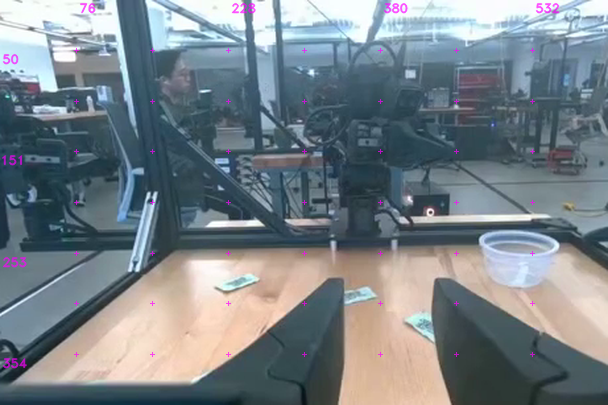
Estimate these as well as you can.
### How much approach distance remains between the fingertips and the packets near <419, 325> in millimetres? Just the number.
338

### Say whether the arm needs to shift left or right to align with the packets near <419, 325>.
right

